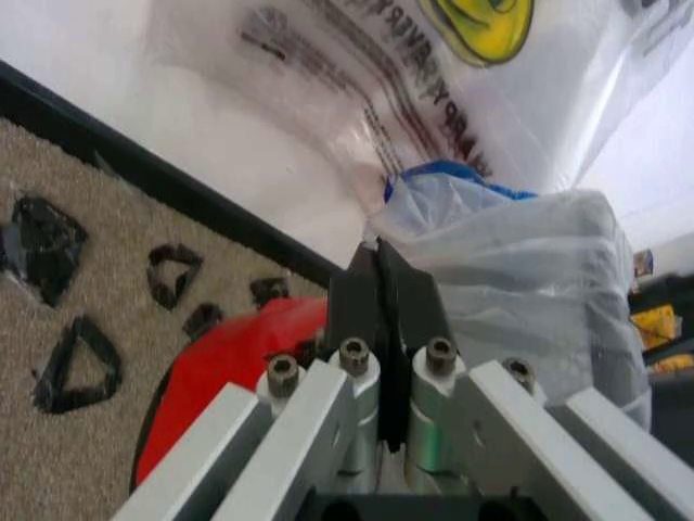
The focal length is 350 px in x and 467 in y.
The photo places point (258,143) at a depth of 358 mm.
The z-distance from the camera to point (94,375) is 326 mm.
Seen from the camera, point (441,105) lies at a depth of 292 mm.
